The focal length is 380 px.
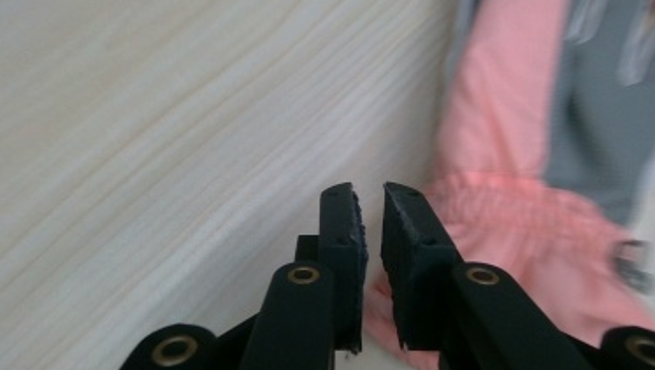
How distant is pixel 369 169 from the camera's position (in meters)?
0.17

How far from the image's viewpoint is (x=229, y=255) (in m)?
0.16

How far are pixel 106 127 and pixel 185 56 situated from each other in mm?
51

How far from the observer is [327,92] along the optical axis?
189 millimetres

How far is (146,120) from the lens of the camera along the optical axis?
0.18 m

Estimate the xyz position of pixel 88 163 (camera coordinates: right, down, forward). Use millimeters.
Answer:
(-108, -10, 174)

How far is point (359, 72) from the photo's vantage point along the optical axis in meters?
0.19

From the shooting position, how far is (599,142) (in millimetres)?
177

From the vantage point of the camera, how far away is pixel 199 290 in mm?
156

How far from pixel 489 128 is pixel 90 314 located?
17.7 cm

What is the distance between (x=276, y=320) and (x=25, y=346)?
14.7 centimetres

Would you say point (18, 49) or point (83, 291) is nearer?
point (83, 291)

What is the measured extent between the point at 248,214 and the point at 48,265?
0.277 ft

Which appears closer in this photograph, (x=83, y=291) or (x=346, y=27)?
(x=83, y=291)

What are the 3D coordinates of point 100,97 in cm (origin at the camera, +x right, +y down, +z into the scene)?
(-10.9, -4.2, 18.6)

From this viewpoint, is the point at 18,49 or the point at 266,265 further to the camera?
the point at 18,49

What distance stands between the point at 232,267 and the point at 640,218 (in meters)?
0.18

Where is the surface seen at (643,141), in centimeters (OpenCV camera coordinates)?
(15.4, -2.1, 18.1)

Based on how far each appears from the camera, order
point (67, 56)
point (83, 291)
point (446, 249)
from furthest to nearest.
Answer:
point (67, 56), point (83, 291), point (446, 249)

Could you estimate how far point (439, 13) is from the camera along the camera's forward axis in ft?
0.68

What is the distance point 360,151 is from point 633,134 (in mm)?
133

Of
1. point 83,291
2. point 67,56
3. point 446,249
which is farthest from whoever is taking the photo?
point 67,56

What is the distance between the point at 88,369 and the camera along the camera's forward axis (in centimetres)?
14.6
